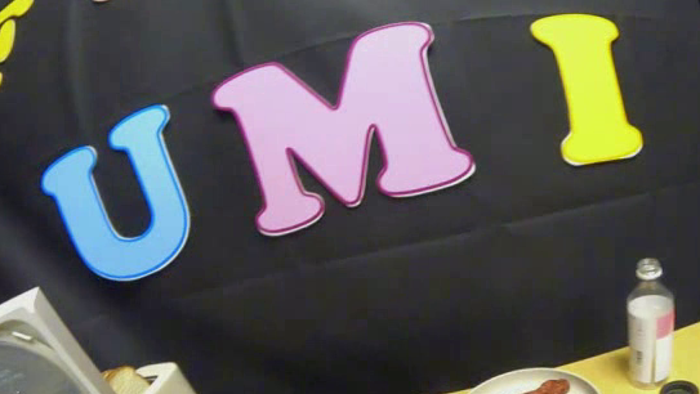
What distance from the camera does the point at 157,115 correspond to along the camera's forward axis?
25.79 inches

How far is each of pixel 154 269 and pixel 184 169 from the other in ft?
0.698

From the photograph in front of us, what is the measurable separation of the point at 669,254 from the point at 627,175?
0.203 meters

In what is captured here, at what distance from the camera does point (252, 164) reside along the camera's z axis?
65.8 centimetres

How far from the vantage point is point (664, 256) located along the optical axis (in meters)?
0.609

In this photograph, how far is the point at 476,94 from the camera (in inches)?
24.29

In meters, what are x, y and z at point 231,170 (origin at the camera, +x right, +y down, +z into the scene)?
(-0.194, -0.054, 0.662)

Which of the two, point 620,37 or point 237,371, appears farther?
point 237,371

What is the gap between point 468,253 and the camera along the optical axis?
25.24 inches

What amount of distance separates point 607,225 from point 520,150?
0.220 m

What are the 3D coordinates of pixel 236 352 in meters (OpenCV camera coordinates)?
(-0.219, 0.312, 0.698)

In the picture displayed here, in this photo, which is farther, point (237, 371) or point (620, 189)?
point (237, 371)

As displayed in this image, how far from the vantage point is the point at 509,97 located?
61.2cm

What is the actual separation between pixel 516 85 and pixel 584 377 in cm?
52.3

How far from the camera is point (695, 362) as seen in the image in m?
0.384

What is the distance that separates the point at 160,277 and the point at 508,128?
0.663 metres

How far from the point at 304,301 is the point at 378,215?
0.677 feet

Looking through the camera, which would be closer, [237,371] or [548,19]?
[548,19]

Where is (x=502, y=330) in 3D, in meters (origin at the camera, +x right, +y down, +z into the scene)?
(0.263, 0.258, 0.648)

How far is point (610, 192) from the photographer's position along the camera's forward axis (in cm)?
61.0

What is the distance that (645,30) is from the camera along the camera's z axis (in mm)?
572
